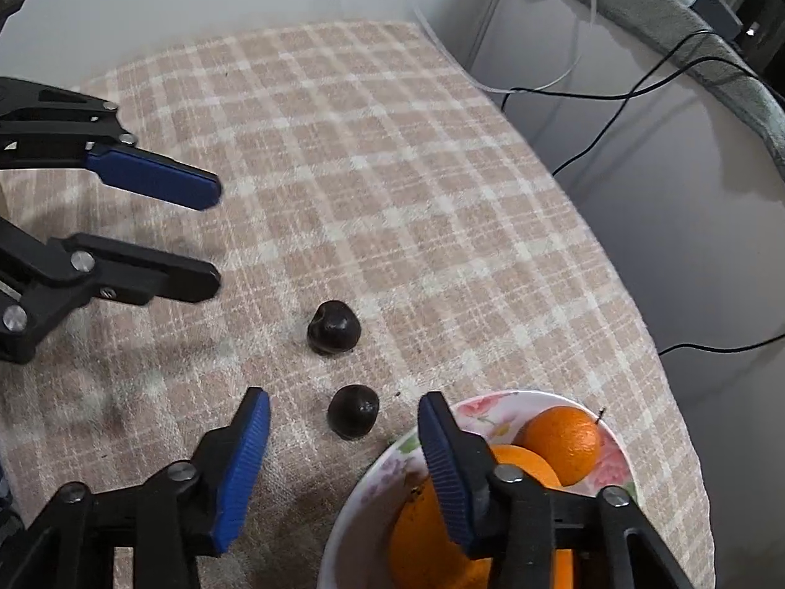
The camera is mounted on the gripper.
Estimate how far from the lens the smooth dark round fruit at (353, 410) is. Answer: Around 16.4cm.
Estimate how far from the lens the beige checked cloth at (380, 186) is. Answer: Around 24.0cm.
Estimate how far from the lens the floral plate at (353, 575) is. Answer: Around 12.9cm.
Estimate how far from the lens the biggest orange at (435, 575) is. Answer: Around 9.9cm.
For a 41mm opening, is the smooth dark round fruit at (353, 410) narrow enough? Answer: yes
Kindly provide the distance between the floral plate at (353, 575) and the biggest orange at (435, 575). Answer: Looks like 4.6cm.
